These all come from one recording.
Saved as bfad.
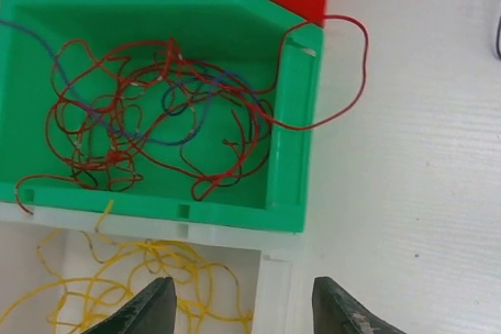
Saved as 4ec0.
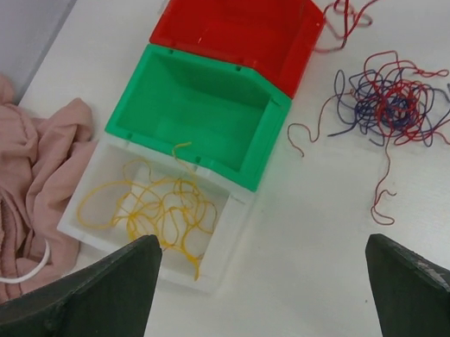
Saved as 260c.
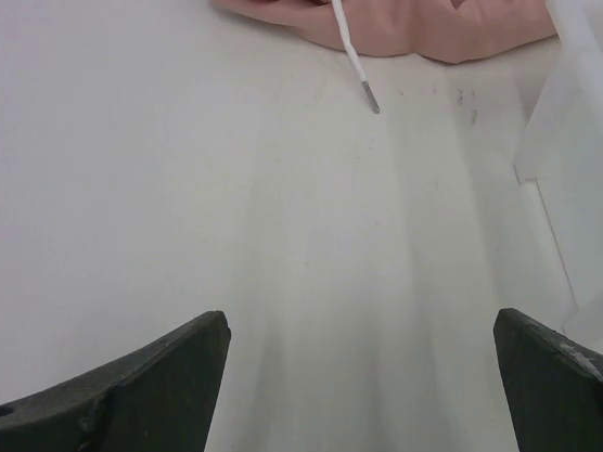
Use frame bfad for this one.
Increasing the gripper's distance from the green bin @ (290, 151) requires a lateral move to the left.
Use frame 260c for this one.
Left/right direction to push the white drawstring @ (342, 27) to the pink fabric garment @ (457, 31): right.
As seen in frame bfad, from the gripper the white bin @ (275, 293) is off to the right.
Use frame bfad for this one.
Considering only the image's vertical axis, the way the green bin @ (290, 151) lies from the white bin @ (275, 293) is up.
